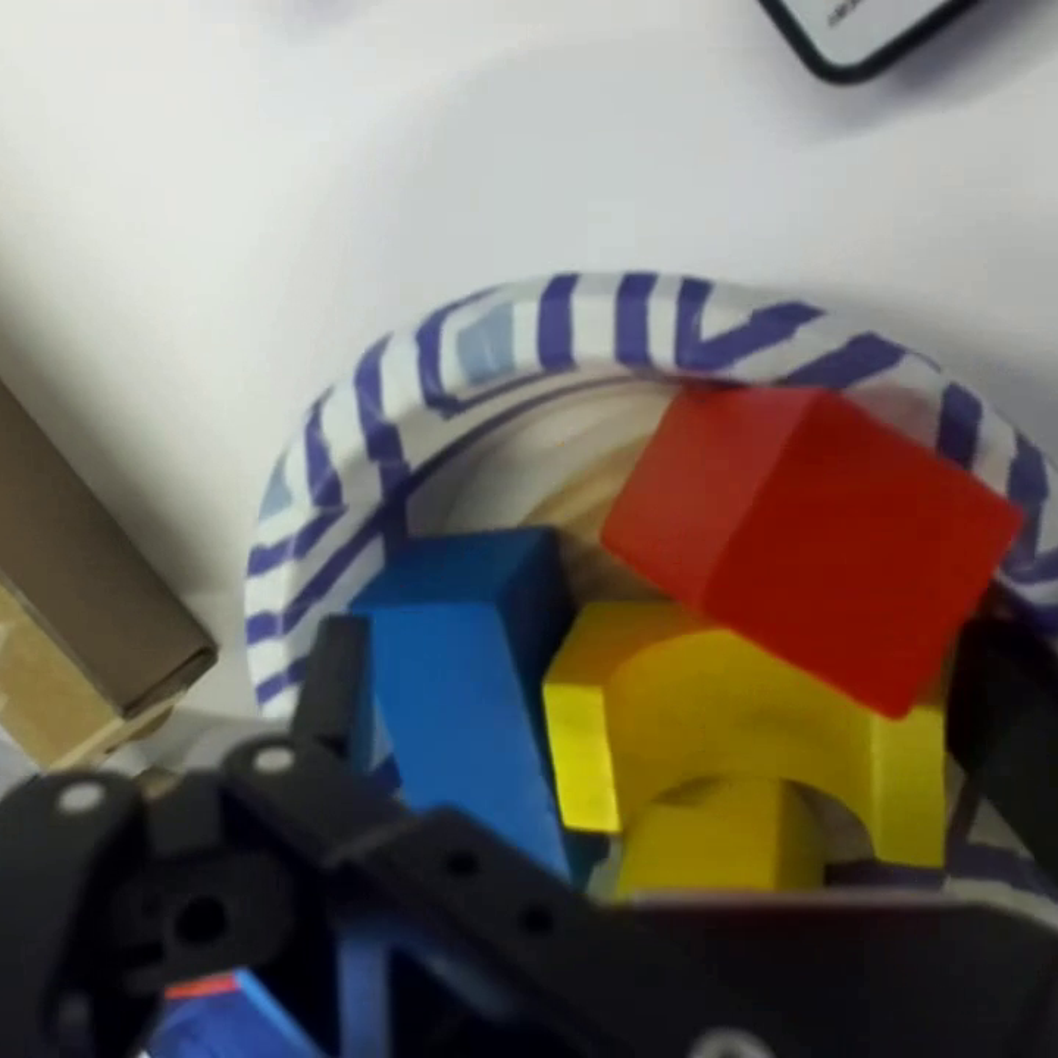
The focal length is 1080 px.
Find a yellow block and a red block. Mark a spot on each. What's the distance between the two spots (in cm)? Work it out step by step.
Yellow block: at (678, 707), depth ≈ 17.8 cm
Red block: at (795, 519), depth ≈ 13.6 cm
Gap across the image ≈ 3.1 cm
Depth gap = 17.8 − 13.6 = 4.2 cm
Distance = √(gap across the image² + depth gap²) = √(3.1² + 4.2²) = 5.2 cm
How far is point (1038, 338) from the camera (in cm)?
15.6
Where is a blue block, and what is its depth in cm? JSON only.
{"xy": [469, 612], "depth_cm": 18.5}
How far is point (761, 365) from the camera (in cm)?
14.5
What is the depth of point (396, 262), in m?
0.213
